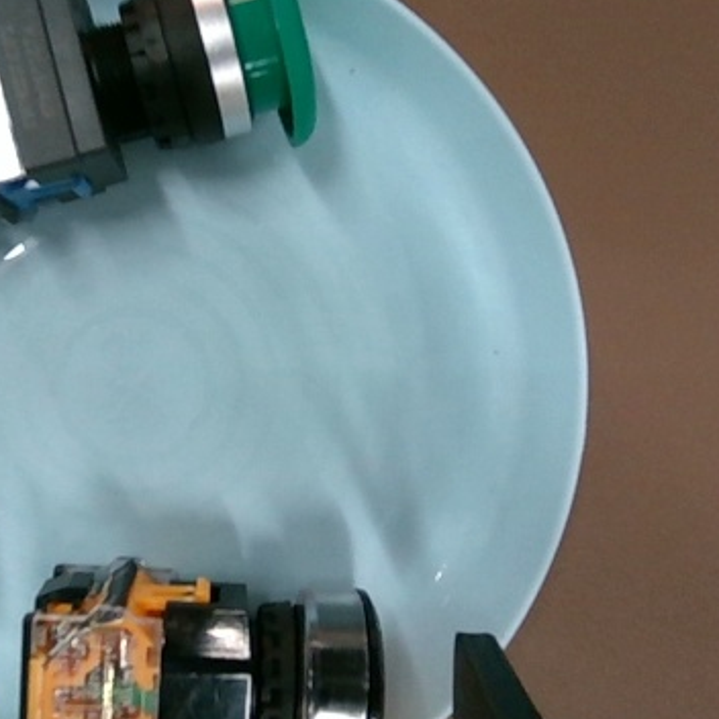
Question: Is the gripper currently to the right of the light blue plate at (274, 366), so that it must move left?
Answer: No

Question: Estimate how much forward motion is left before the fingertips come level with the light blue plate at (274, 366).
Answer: Roughly 0.013 meters

